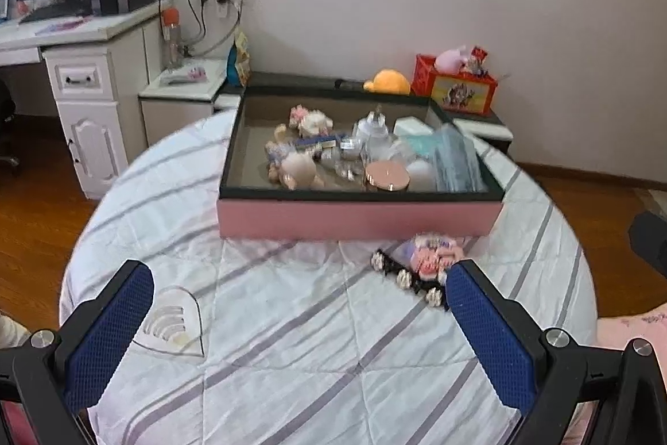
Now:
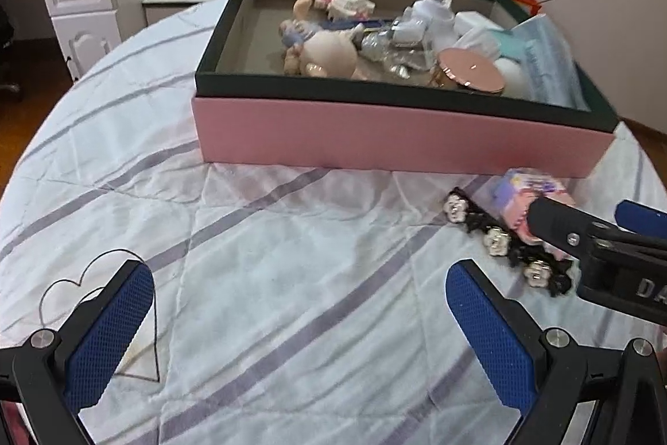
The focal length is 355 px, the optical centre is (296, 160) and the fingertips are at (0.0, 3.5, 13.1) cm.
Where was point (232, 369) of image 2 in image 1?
[245, 347]
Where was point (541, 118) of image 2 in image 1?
[441, 200]
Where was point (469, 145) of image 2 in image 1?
[389, 222]
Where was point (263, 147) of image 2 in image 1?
[258, 228]
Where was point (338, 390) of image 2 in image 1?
[305, 357]
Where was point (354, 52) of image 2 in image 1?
[314, 165]
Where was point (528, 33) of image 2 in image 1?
[439, 138]
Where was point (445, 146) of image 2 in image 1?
[373, 224]
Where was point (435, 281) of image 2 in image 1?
[363, 301]
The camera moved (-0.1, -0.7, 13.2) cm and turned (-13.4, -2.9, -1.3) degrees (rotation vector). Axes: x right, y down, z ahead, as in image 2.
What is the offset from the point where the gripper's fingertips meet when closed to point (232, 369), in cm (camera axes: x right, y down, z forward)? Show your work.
Match in image 1: (245, 347)
Lens distortion: large, but it has little effect on this depth
With the camera's turn undone = (245, 347) rotated by (13.4, 2.9, 1.3) degrees = (264, 249)
Disparity in y = 249 - 369 = -120 px
Pixels from centre = 249 - 160 = 89 px
Depth = (focal length × move down - pixels from centre × move ahead) / disparity = (355 × (-0.7) - 89 × 13.2) / (-120) = (-248.5 - 1174.8) / (-120) = -1423.3 / (-120) = 11.9 cm
Right of the camera ≈ -2.4 cm
Down from the camera ≈ 8.1 cm
From the fingertips = (right, down, depth) - fingertips = (-2.4, 8.1, 11.9) - (0.0, 3.5, 13.1) = (-2.4, 4.6, -1.2) cm
Between the fingers? no
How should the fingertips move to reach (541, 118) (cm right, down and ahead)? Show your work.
Match in image 1: (441, 200)
Lens distortion: too large to triangulate
Estimated depth ≈ 17.0 cm
Right of the camera ≈ 14.4 cm
Down from the camera ≈ -2.5 cm
From the fingertips = (right, down, depth) - fingertips = (14.4, -2.5, 17.0) - (0.0, 3.5, 13.1) = (14.4, -6.0, 3.9) cm
Between the fingers? no
